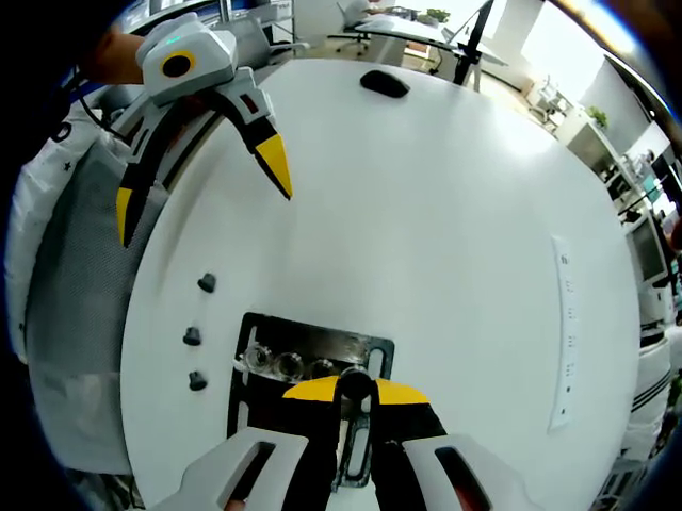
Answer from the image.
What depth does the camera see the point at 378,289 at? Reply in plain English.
The distance between the lens and the point at 378,289 is 20.8 centimetres.
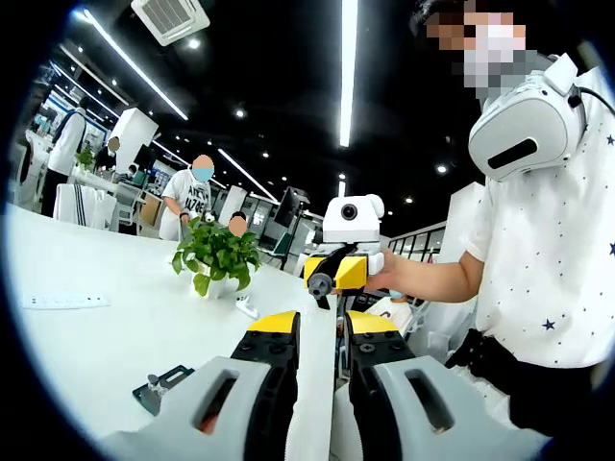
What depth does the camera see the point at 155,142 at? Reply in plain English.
The distance between the lens and the point at 155,142 is 418.0 centimetres.
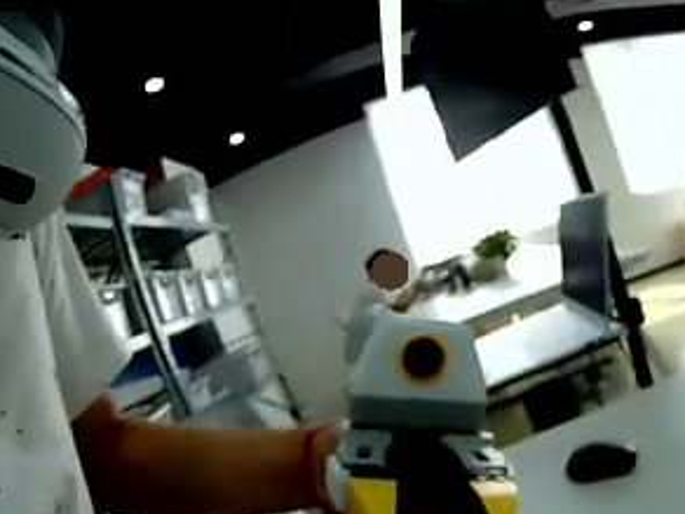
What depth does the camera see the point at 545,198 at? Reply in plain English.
The distance between the lens and the point at 545,198 is 418.5 centimetres.
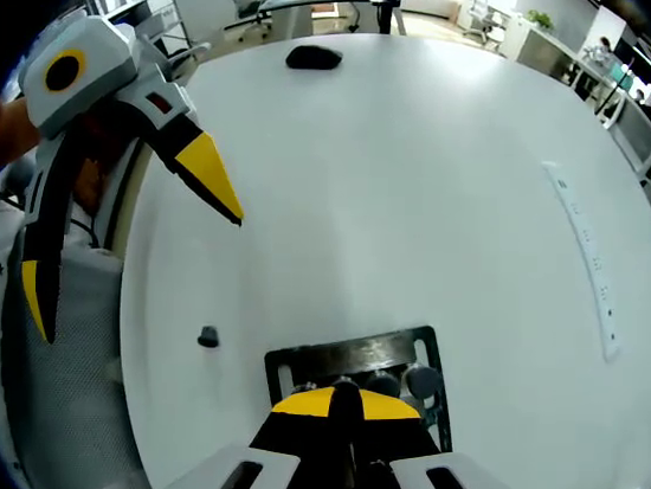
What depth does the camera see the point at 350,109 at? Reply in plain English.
The distance between the lens and the point at 350,109 is 29.7 centimetres.
